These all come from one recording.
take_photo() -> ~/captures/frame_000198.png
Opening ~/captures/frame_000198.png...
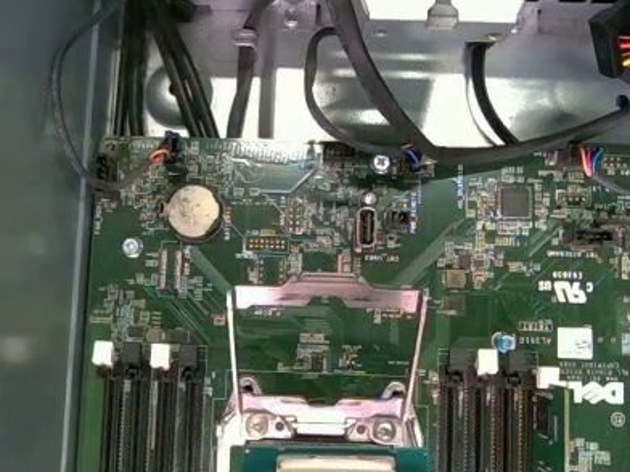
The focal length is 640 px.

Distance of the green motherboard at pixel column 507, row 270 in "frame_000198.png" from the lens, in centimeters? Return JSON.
{"answer_cm": 24.3}
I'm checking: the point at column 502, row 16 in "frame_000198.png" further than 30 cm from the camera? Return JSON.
{"answer": false}
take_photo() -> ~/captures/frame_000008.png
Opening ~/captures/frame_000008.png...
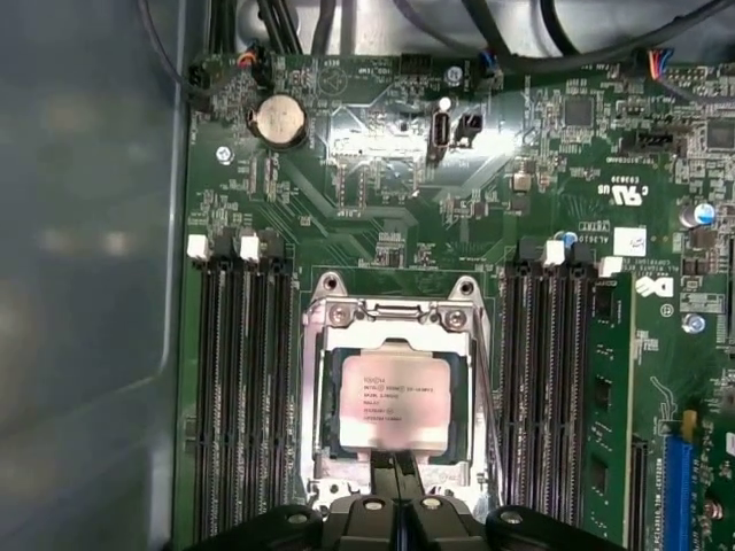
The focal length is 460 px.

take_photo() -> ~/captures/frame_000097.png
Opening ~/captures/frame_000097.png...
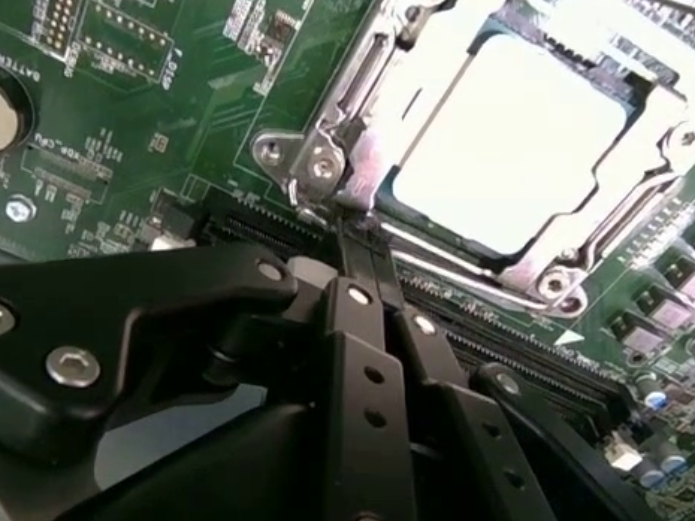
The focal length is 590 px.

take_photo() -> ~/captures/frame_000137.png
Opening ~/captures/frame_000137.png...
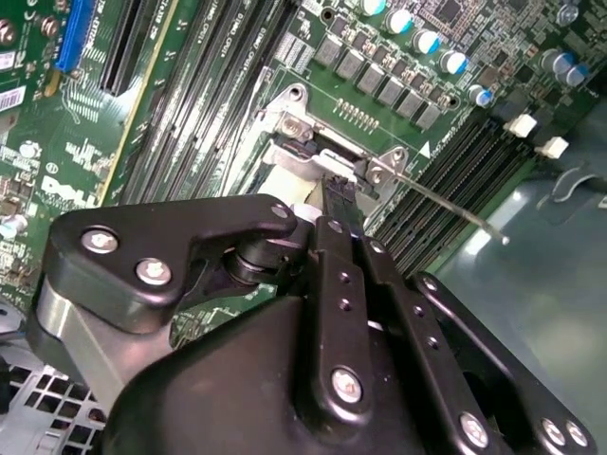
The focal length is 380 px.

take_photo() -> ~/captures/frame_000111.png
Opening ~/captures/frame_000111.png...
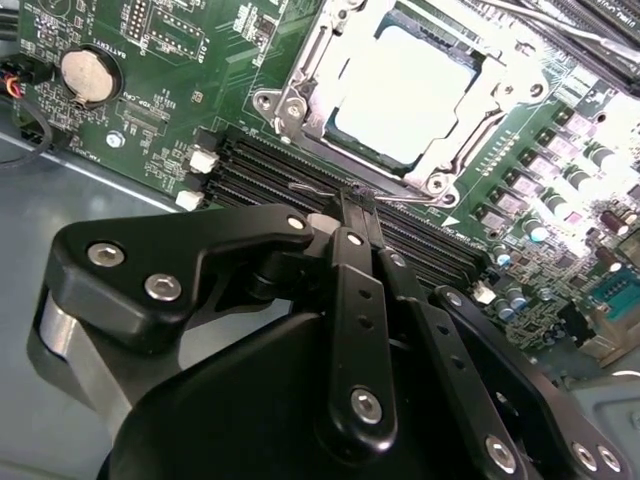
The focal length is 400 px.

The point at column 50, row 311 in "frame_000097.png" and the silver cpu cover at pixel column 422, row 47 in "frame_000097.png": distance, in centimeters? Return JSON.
{"answer_cm": 9.2}
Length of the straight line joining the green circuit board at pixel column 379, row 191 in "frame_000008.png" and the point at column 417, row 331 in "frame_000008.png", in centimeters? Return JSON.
{"answer_cm": 6.0}
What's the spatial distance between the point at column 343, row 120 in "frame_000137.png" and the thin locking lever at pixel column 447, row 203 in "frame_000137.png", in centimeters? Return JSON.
{"answer_cm": 6.8}
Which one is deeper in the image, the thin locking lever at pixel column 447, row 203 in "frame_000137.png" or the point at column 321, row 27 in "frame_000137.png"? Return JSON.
{"answer": "thin locking lever at pixel column 447, row 203 in \"frame_000137.png\""}
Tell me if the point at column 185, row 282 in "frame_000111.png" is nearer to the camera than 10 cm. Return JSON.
{"answer": true}
